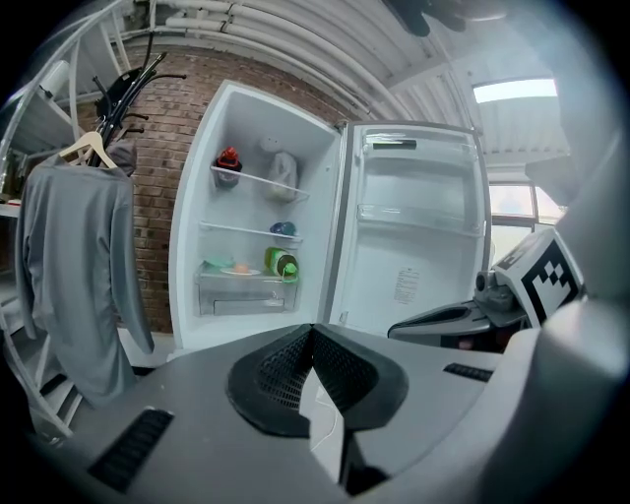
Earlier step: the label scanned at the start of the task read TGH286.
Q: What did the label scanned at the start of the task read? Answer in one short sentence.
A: The scanned label read TGH286.
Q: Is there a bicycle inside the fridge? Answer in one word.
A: No
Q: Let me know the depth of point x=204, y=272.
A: About 445 mm.
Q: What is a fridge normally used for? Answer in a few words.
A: Keeping food and drinks cold
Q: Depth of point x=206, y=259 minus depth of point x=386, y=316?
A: About 178 mm.
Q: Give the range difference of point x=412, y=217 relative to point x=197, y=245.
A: About -69 mm.
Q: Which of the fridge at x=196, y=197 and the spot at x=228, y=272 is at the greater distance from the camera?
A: The spot at x=228, y=272.
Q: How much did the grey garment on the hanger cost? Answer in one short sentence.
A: I can't tell its price from the photo.
